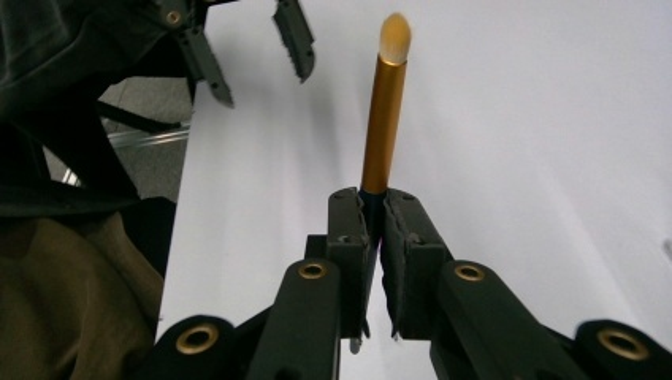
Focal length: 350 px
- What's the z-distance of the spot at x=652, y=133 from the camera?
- The spot at x=652, y=133 sits about 9.8 in away.
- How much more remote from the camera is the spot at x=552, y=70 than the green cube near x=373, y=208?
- No green cube in view, so I can't say.
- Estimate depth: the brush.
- Around 3.5 in.
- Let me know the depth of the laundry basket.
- No laundry basket in view, so I can't say.
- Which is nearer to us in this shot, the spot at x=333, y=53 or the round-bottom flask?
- I can't see the round-bottom flask here.
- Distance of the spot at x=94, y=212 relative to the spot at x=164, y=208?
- Approximately 3.3 in.
